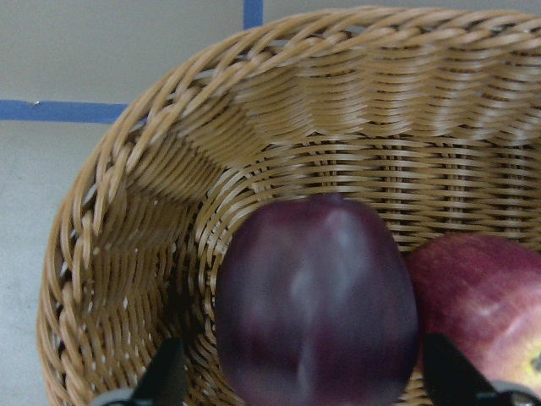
What depth would a depth sensor at the camera report for the red apple located at <482, 304>? I need it in cm. No need to be exact. 15 cm
What's the lateral misalignment of the red apple located at <482, 304> relative to the jaws? I need it in cm. No need to be exact. right 7 cm
Check whether the maroon apple located at <317, 296> sits less than 1.9 cm away from the jaw tips. Write 1 for yes and 0 for no. 0
